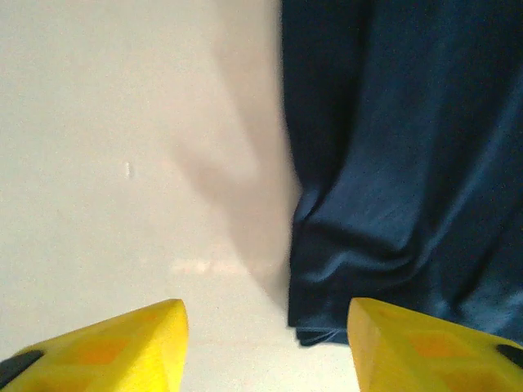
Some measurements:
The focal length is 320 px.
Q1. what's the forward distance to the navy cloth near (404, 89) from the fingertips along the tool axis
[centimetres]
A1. 10.6 centimetres

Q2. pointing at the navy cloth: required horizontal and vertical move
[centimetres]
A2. right: 7.2 centimetres / up: 5.0 centimetres

